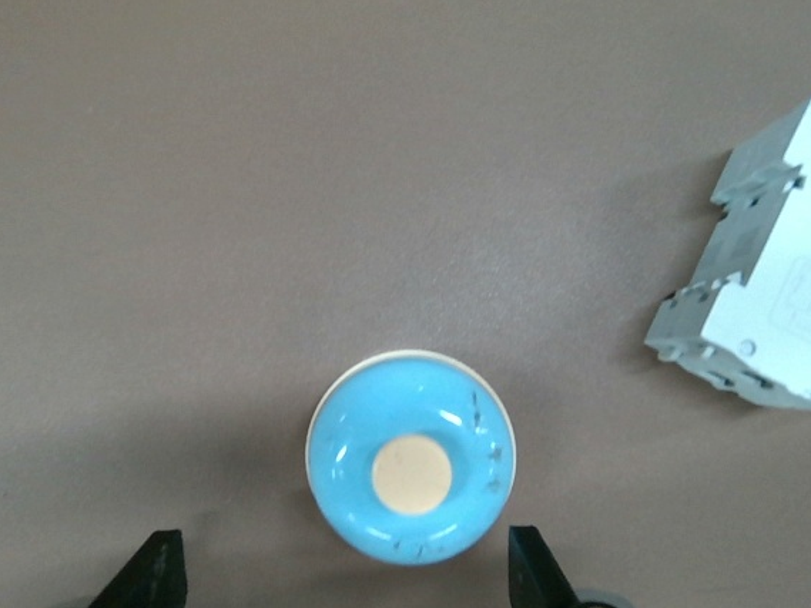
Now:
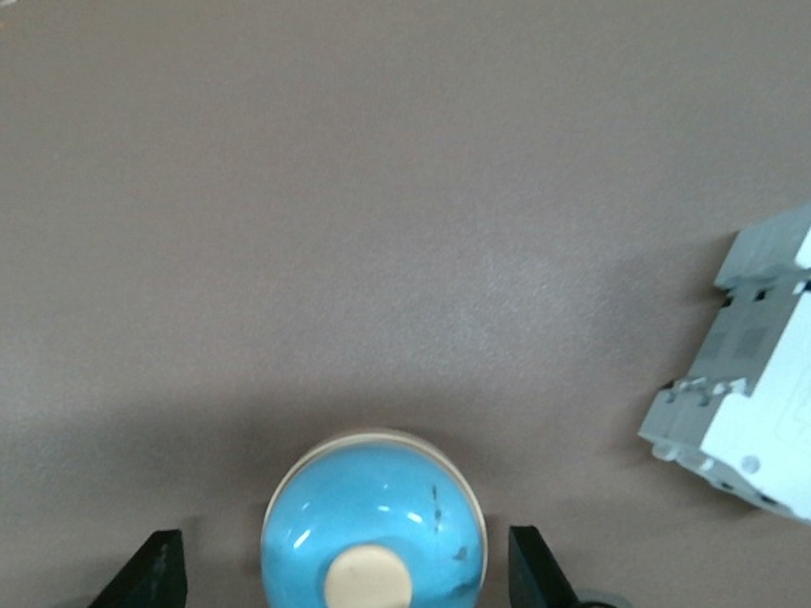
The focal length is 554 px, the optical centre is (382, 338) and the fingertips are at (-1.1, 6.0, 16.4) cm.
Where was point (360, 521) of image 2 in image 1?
[402, 418]
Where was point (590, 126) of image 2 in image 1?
[587, 57]
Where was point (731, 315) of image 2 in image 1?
[727, 225]
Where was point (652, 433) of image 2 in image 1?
[656, 337]
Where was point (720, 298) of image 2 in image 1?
[717, 213]
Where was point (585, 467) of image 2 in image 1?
[596, 374]
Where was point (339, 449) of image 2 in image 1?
[369, 366]
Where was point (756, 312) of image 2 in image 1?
[749, 217]
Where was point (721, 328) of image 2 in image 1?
[718, 238]
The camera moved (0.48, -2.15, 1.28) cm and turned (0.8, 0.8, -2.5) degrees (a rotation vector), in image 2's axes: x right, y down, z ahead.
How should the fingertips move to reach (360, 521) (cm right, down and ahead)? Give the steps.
Match in image 1: (402, 418)
Lens distortion: small
Without the rotation = (402, 418) rotated by (-0.8, -0.8, 2.5) degrees = (391, 427)
Parallax in y = 427 - 521 = -94 px
Pixels from centre = 427 - 338 = 89 px
Depth = (focal length · move down - pixels from centre · move ahead) / parallax = (554 · (-2.15) - 89 · 1.28) / (-94) = (-1191.1 - 113.92) / (-94) = -1305.02 / (-94) = 13.9 cm
Right of the camera = (x - centre x) · depth / focal length = (360 - 382) · 13.9 / 554 = -0.6 cm
Down from the camera = (y - centre y) · depth / focal length = (521 - 338) · 13.9 / 554 = 4.6 cm
Offset = (right, down, depth) - fingertips = (-0.6, 4.6, 13.9) - (-1.1, 6.0, 16.4) = (0.5, -1.4, -2.5) cm
If I closed now, would that point be between the fingertips? maybe
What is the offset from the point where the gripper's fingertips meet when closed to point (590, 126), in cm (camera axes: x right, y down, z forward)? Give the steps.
Match in image 1: (587, 57)
Lens distortion: small
Without the rotation = (587, 57) rotated by (-0.8, -0.8, 2.5) degrees = (589, 77)
Parallax in y = 77 - 126 = -49 px
Pixels from centre = 77 - 338 = -261 px
Depth = (focal length · move down - pixels from centre · move ahead) / parallax = (554 · (-2.15) - (-261) · 1.28) / (-49) = (-1191.1 - (-334.08)) / (-49) = -857.02 / (-49) = 17.5 cm
Right of the camera ≈ 6.7 cm
Down from the camera ≈ -6.8 cm
Offset = (right, down, depth) - fingertips = (6.7, -6.8, 17.5) - (-1.1, 6.0, 16.4) = (7.8, -12.8, 1.1) cm
If I closed now, would that point be between the fingertips? no
